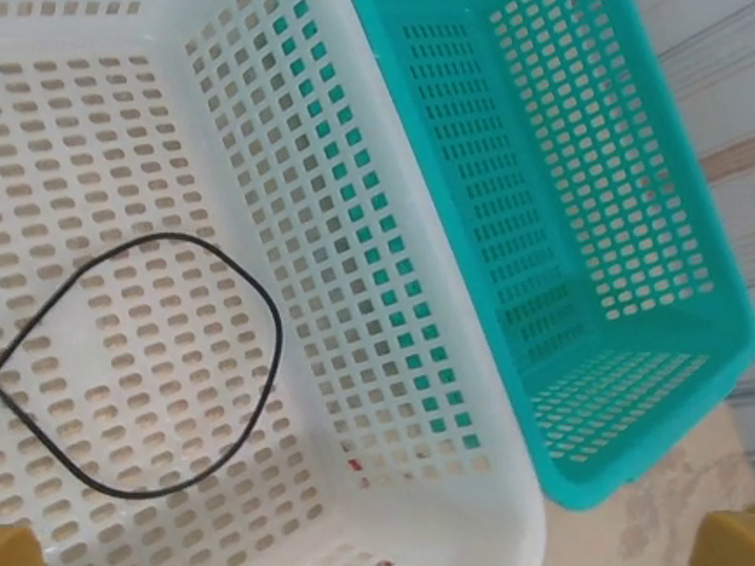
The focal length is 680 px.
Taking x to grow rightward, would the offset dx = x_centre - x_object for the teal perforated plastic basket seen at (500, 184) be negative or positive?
Negative

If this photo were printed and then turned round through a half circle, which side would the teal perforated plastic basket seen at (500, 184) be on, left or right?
Left

